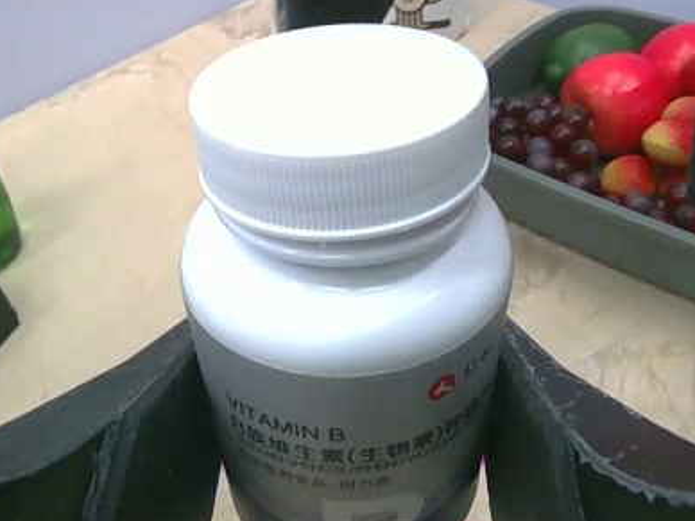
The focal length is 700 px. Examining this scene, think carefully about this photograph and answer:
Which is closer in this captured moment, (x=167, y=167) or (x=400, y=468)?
(x=400, y=468)

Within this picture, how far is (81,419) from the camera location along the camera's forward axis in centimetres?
9.2

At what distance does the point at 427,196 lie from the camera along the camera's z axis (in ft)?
0.267

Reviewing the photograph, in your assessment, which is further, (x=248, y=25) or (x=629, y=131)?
(x=248, y=25)

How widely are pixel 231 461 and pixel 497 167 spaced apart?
35.4cm

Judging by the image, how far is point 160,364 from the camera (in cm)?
11.4

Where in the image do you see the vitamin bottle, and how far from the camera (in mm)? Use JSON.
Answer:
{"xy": [344, 301], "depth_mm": 87}

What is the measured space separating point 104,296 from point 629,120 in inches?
14.84

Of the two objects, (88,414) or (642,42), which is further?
(642,42)

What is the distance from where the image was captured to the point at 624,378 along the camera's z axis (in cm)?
39.1

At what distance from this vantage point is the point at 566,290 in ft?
1.441

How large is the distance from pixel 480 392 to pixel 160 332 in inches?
14.46

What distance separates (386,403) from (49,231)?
48.4 centimetres

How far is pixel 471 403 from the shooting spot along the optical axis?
0.344 feet

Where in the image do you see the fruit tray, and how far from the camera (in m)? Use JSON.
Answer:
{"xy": [670, 251], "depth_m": 0.397}

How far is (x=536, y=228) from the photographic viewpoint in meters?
0.472

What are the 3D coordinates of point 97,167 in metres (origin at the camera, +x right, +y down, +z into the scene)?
(-0.201, -0.076, 0.575)

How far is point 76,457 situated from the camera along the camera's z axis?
8.0 centimetres

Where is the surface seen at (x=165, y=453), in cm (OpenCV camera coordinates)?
(-2.7, 2.9, 10.8)
